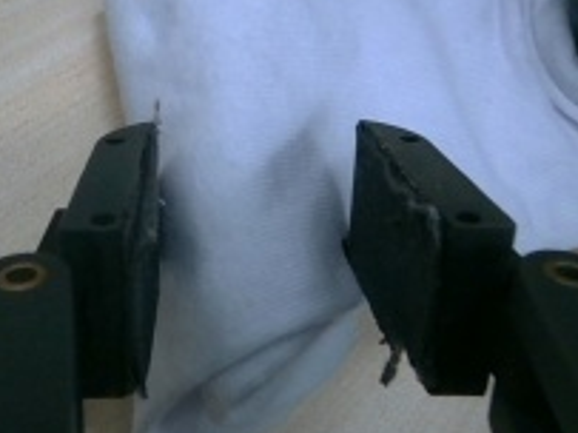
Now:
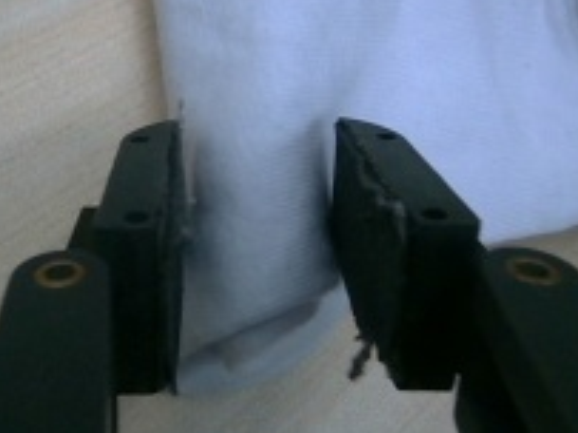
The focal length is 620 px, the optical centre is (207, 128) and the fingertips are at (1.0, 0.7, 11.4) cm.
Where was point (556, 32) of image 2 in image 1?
[515, 65]
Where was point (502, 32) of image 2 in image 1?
[458, 73]
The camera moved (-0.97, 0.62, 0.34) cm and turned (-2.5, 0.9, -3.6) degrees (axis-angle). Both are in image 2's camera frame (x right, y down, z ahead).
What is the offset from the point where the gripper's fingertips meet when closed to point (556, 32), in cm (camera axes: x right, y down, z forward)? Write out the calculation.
Match in image 1: (515, 65)
Lens distortion: small
With the camera's turn undone = (515, 65) rotated by (2.5, -0.9, 3.6) degrees = (509, 57)
Disparity in x = 509 - 556 = -47 px
Pixels from centre = 509 - 207 = 302 px
Depth = (focal length * move right - pixels from centre * move ahead) / disparity = (620 * (-0.97) - 302 * 0.34) / (-47) = (-601.4 - 102.68) / (-47) = -704.08 / (-47) = 15.0 cm
Right of the camera = (x - centre x) * depth / focal length = (556 - 207) * 15.0 / 620 = 8.4 cm
Down from the camera = (y - centre y) * depth / focal length = (32 - 128) * 15.0 / 620 = -2.3 cm
Offset = (right, down, depth) - fingertips = (8.4, -2.3, 15.0) - (1.0, 0.7, 11.4) = (7.4, -3.0, 3.6) cm
Between the fingers? no
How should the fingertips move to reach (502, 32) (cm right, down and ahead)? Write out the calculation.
Match in image 1: (458, 73)
Lens distortion: small
With the camera's turn undone = (458, 73) rotated by (2.5, -0.9, 3.6) degrees = (452, 62)
Disparity in x = 452 - 502 = -50 px
Pixels from centre = 452 - 207 = 245 px
Depth = (focal length * move right - pixels from centre * move ahead) / disparity = (620 * (-0.97) - 245 * 0.34) / (-50) = (-601.4 - 83.3) / (-50) = -684.7 / (-50) = 13.7 cm
Right of the camera = (x - centre x) * depth / focal length = (502 - 207) * 13.7 / 620 = 6.5 cm
Down from the camera = (y - centre y) * depth / focal length = (32 - 128) * 13.7 / 620 = -2.1 cm
Offset = (right, down, depth) - fingertips = (6.5, -2.1, 13.7) - (1.0, 0.7, 11.4) = (5.5, -2.8, 2.3) cm
Between the fingers? no
